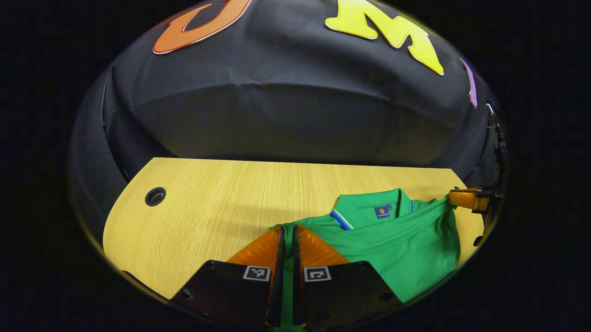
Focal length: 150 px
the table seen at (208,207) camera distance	19.1 cm
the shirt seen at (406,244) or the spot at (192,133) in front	the shirt seen at (406,244)
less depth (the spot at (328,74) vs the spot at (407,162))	the spot at (328,74)
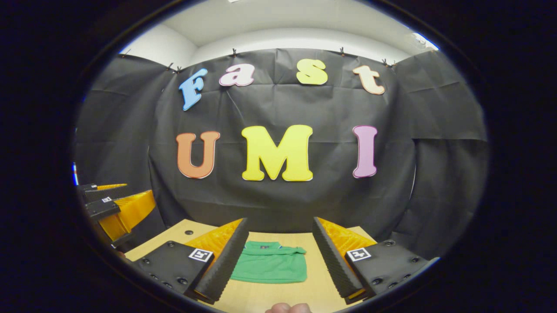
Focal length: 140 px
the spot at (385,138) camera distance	61.6 cm
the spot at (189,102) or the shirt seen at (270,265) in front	the shirt seen at (270,265)
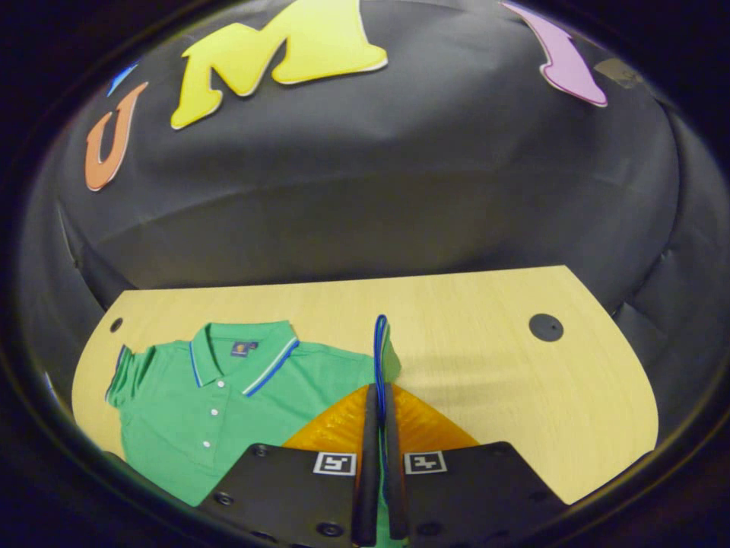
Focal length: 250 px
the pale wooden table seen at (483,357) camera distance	24.4 cm
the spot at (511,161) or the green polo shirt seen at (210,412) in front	the green polo shirt seen at (210,412)
